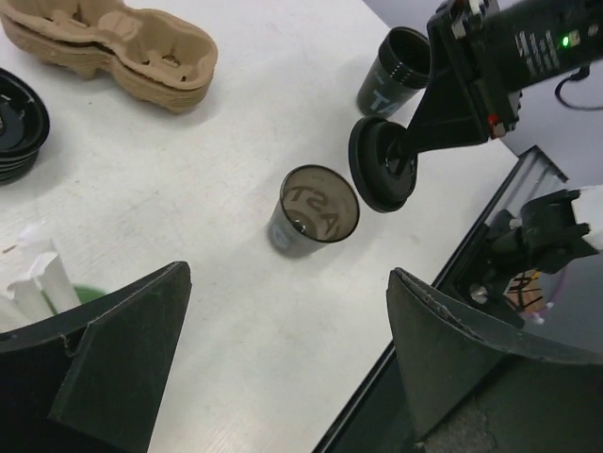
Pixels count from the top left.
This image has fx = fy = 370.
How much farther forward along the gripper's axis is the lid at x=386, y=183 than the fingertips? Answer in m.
0.148 m

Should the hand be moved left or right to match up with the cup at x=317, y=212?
Right

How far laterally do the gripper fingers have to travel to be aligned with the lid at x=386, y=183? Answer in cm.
7.6 cm to the right

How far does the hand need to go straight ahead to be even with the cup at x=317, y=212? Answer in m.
0.209 m

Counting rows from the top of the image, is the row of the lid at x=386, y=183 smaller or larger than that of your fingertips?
Smaller

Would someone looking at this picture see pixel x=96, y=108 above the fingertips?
Yes

